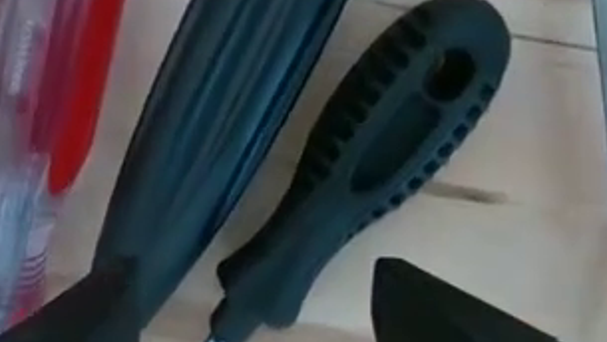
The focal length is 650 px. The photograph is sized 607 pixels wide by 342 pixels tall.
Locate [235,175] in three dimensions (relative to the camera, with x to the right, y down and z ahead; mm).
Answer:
(-14, 1, 129)

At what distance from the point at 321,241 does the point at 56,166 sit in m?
0.059

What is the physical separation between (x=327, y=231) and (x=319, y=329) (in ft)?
0.122

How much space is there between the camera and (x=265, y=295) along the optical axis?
14.4 cm

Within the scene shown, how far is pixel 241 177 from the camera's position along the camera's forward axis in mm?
130

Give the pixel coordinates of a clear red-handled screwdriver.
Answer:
[38,68]

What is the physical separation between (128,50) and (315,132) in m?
0.049

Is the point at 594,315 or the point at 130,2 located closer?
the point at 130,2

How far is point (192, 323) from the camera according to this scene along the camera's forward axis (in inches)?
6.41

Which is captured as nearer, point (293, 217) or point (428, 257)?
point (293, 217)

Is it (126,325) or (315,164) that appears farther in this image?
(315,164)

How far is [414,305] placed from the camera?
92 mm

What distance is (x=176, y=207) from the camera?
12.7cm

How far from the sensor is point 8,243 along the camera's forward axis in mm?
133

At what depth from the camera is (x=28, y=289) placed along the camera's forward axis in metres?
0.141

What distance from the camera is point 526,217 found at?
160mm

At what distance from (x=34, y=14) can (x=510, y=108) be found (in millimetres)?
106

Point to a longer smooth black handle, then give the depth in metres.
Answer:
[235, 68], 0.120 metres

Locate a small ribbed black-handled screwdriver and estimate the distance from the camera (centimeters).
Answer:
(375, 146), 13.3 centimeters

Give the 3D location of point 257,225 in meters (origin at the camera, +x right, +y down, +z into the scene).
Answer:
(-0.012, 0.013, 0.157)
